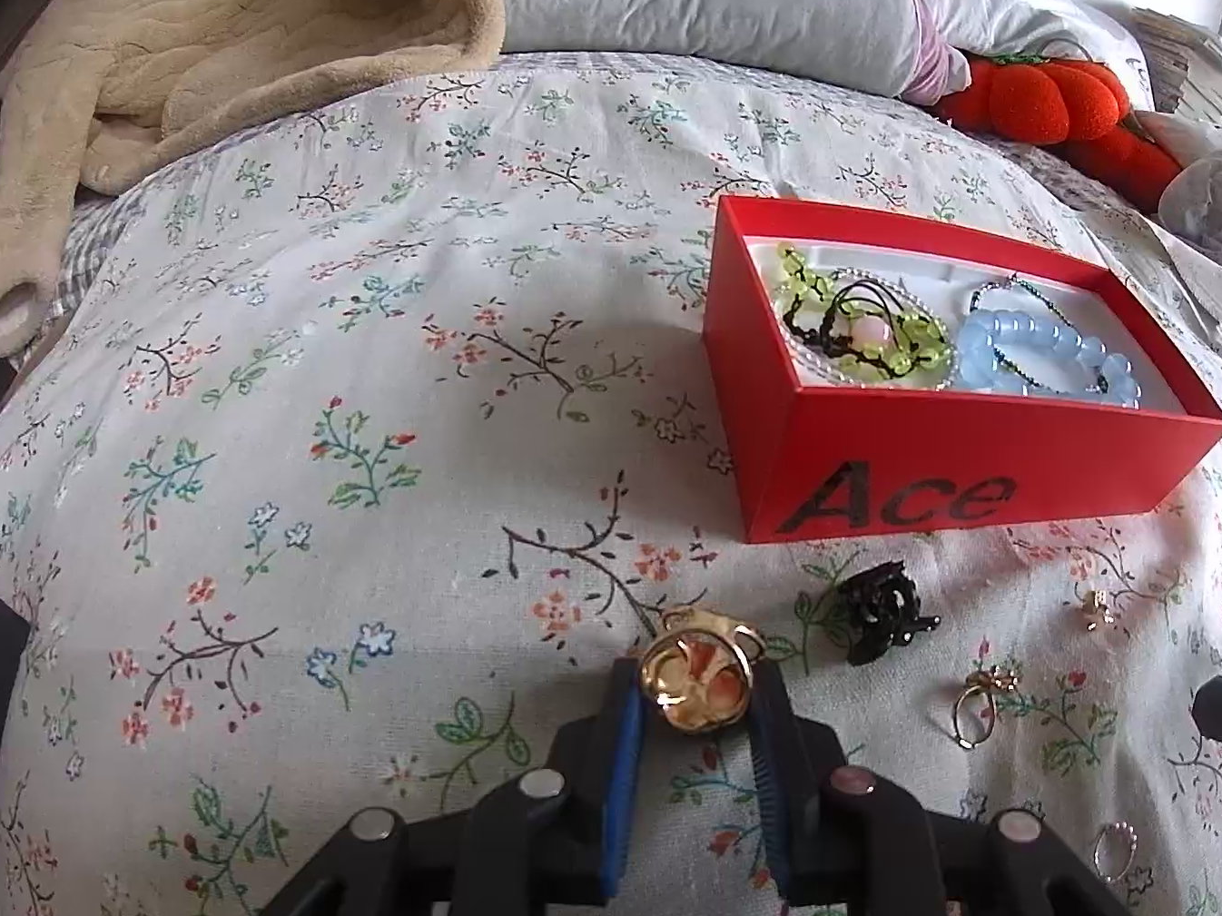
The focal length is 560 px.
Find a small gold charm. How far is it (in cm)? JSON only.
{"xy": [698, 664], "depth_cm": 11.4}
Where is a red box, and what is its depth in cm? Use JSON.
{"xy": [824, 459], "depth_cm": 12.0}
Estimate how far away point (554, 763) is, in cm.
8.2
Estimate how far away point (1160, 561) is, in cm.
15.4
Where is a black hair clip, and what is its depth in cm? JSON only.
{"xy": [880, 599], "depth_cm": 12.7}
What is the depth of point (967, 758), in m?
0.118
